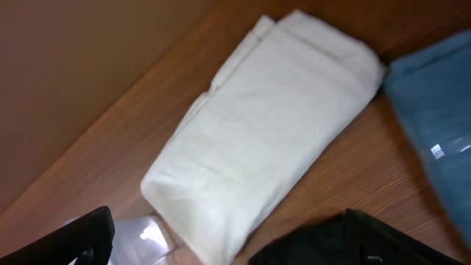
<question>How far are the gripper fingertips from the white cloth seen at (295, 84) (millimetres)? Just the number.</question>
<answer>243</answer>
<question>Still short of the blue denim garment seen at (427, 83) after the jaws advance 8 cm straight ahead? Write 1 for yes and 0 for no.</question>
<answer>1</answer>
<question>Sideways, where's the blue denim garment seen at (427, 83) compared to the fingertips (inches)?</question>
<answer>right: 8.2</answer>
